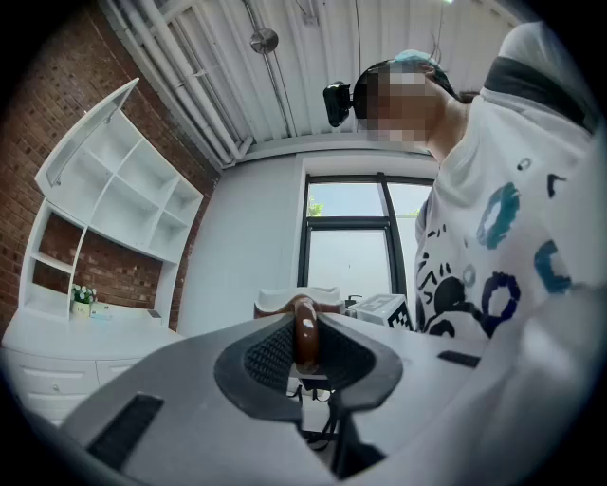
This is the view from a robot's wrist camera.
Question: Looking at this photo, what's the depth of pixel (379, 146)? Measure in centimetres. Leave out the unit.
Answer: 140.0

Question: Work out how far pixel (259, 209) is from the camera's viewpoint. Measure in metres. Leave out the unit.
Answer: 1.375

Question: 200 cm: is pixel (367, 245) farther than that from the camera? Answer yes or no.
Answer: no

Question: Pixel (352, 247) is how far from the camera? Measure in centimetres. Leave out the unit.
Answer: 139.6

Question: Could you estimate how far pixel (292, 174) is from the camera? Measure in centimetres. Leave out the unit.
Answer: 148.9

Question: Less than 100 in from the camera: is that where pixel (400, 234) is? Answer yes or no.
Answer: yes

